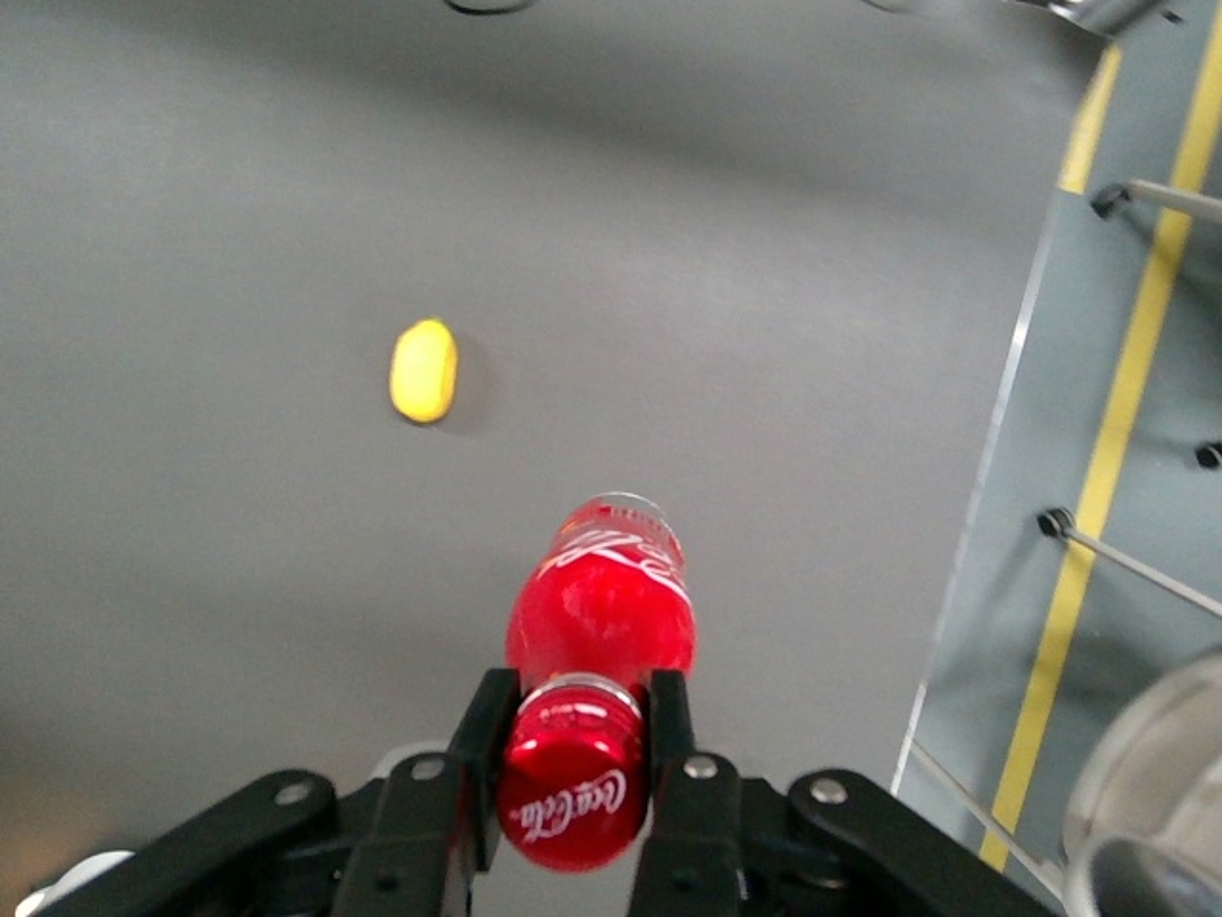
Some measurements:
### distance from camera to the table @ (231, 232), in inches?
25.4 in

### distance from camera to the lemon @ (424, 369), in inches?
23.9 in

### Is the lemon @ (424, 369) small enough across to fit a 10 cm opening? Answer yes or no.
Yes

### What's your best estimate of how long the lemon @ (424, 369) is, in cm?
8.9 cm

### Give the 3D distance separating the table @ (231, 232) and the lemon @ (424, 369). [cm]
22.5 cm

